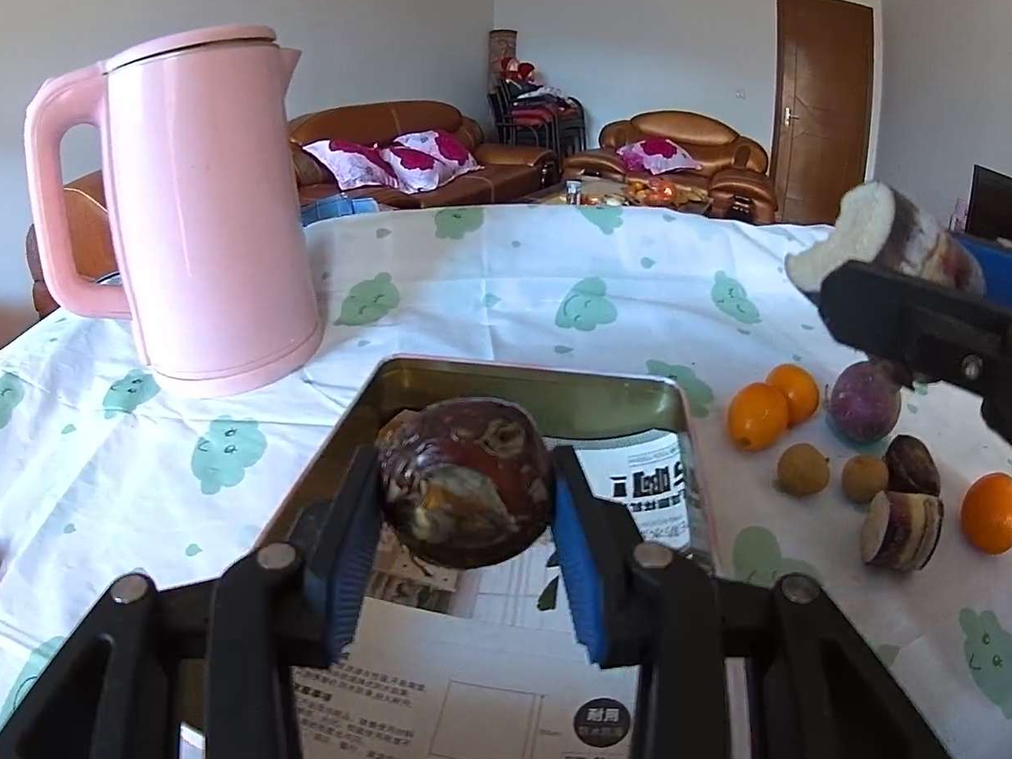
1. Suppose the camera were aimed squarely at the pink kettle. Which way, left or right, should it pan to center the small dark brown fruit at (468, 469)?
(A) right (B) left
(A)
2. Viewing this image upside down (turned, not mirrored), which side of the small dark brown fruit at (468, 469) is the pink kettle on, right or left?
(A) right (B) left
(A)
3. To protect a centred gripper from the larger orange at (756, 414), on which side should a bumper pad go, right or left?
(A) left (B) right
(B)
